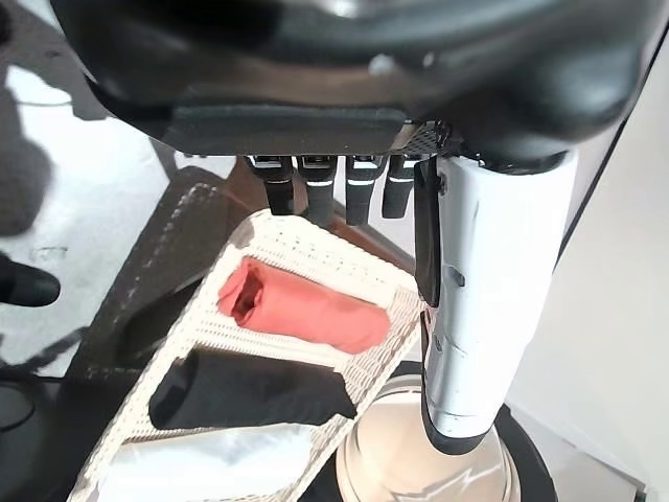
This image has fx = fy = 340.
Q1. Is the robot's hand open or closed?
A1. It looks open.

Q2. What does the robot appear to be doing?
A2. It seems to be placing rolled cloths into a basket or picking them out of it.

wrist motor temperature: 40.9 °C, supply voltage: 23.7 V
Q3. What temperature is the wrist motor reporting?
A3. The wrist motor is reporting 40.9 °C.

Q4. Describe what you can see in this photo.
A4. A black and white robot hand reaches down over a white woven basket holding rolled-up items that look like cloth, one red, one black and one white. A round beige object with a dark surround sits beside the basket. The floor to the left is pale with dark shadows across it.

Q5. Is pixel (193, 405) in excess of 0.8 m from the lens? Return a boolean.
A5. false

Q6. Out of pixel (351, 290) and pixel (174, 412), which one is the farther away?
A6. Pixel (351, 290), by depth.

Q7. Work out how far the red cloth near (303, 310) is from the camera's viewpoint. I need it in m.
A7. Somewhere near 0.363 m.

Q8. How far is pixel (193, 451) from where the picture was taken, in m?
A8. Depth: 0.404 m.

